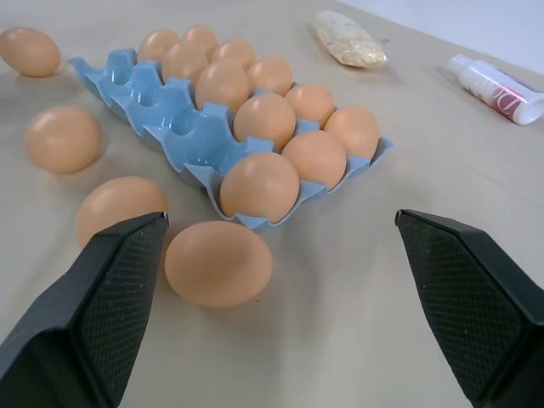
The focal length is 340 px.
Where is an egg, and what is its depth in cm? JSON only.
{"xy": [29, 51], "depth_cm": 29.0}
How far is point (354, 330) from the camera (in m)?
0.160
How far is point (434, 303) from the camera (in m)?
0.082
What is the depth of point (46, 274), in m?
0.162
